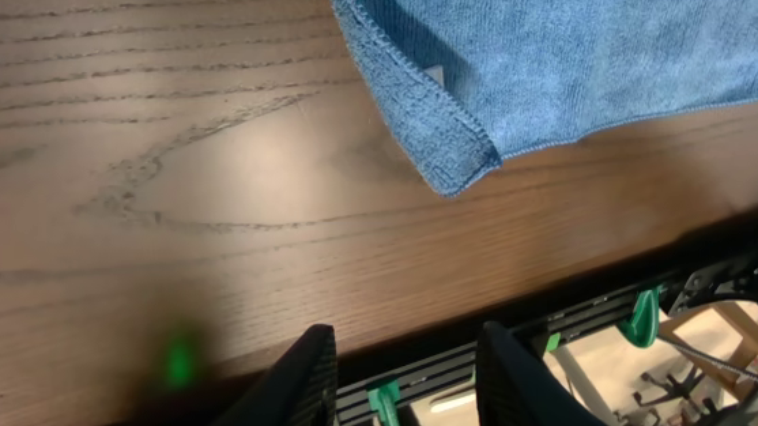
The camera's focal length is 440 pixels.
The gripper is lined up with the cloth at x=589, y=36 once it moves 0.093 meters right and 0.045 meters up.
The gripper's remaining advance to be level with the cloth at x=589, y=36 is 0.151 meters.
